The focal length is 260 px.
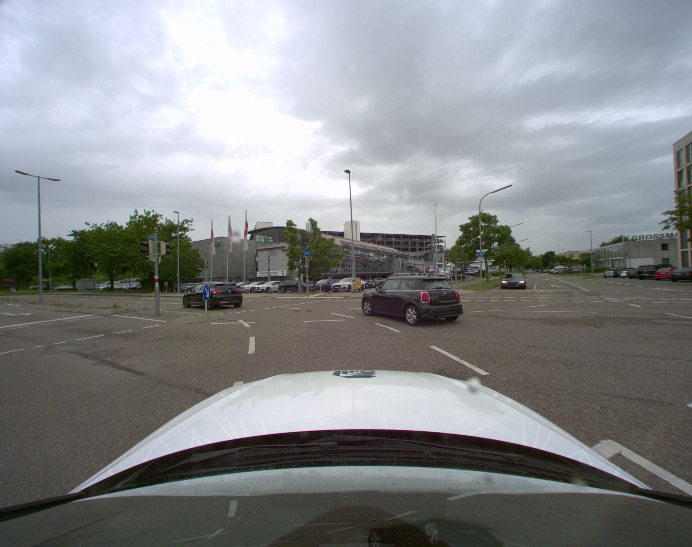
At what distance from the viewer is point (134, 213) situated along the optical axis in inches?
1504

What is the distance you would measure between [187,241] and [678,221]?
52831 millimetres

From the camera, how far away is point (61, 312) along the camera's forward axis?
1462cm

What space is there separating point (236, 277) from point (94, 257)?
27.6 meters

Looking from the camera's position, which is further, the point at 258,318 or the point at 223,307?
the point at 223,307

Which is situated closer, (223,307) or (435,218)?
(223,307)

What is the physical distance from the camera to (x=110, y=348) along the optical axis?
19.7 feet

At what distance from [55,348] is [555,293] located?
75.3 feet

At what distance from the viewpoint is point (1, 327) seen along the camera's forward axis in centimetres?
1025

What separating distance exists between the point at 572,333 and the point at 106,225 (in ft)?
170

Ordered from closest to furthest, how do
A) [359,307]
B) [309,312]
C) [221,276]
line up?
[309,312] < [359,307] < [221,276]

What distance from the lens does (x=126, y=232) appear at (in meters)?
37.1

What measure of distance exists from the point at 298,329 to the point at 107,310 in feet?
39.3

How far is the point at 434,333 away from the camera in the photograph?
621 cm

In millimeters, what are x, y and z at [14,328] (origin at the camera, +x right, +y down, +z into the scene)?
(-12638, 2116, 9740)

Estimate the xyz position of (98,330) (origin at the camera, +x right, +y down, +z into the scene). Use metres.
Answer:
(-8.26, 1.89, 8.47)

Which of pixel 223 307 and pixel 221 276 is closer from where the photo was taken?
pixel 223 307

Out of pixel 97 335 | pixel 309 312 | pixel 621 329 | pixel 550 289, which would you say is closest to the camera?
pixel 621 329

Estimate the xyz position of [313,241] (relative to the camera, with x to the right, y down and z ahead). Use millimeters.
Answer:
(-3436, -2741, 23761)

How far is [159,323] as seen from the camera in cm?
929

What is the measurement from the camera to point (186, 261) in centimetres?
3396

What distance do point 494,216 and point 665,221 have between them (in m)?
13.6

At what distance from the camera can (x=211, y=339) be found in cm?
659
